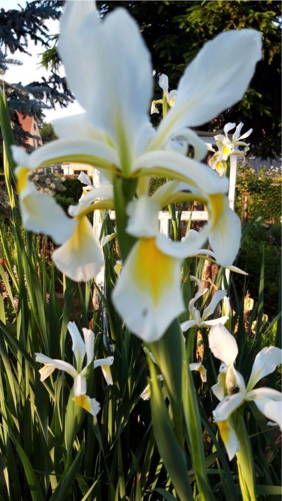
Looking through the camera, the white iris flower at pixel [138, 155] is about 0.242m away.
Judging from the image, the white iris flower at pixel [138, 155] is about 0.120m long.
